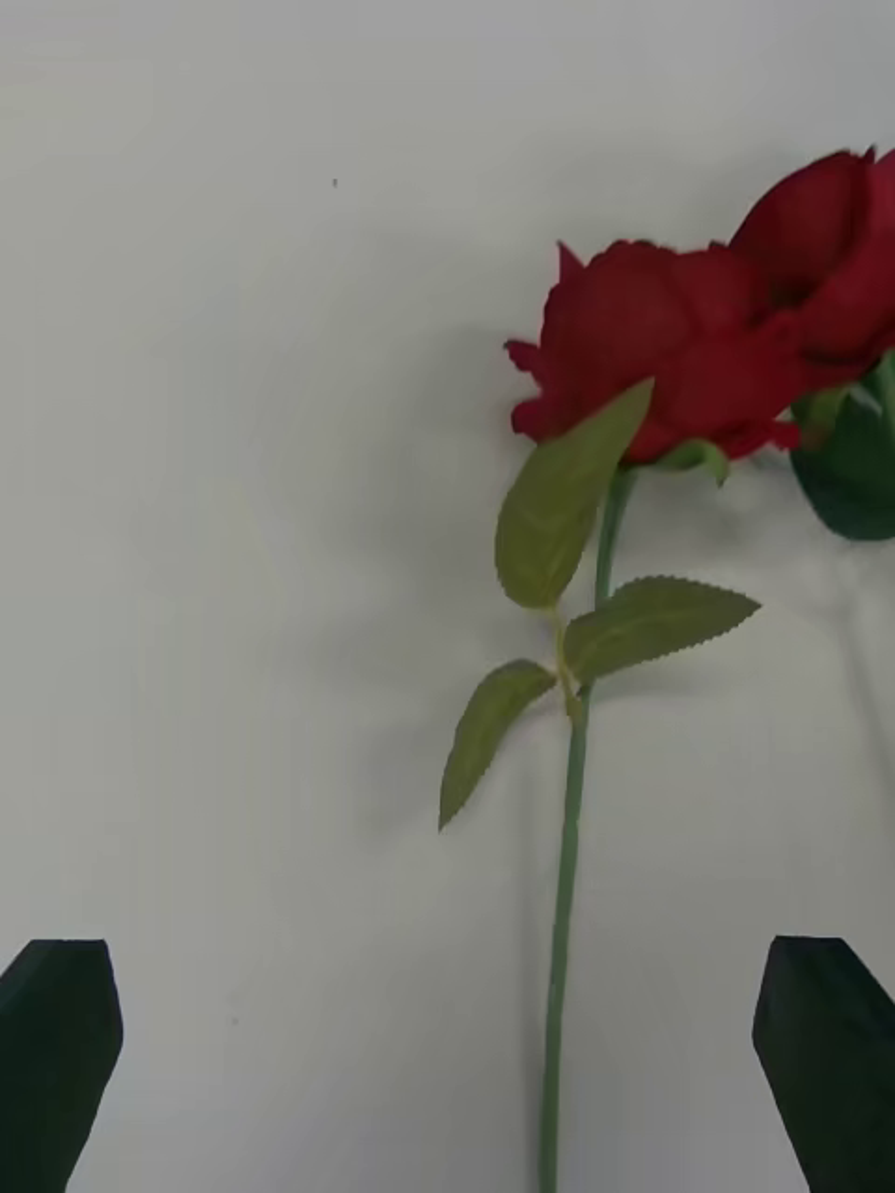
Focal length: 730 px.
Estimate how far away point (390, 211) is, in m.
0.255
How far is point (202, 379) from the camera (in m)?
0.235
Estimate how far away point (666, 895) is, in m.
0.265
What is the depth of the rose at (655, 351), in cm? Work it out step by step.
True size ≈ 5.8 cm
Edge pixels: (651, 245), (660, 455)
Apparent size = √((660 − 651)² + (455 − 245)²) = 210 px
Depth = focal length × true size ÷ apparent size = 730 × 5.8 ÷ 210 = 20.2 cm
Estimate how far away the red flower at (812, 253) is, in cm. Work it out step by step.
True size ≈ 7.2 cm
Edge pixels: (812, 163), (812, 386)
Apparent size = 386 − 163 = 223 px
Depth = focal length × true size ÷ apparent size = 730 × 7.2 ÷ 223 = 23.6 cm
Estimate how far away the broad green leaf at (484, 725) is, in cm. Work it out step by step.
True size ≈ 5.2 cm
Edge pixels: (441, 784), (533, 662)
Apparent size = √((533 − 441)² + (784 − 662)²) = 153 px
Depth = focal length × true size ÷ apparent size = 730 × 5.2 ÷ 153 = 24.8 cm
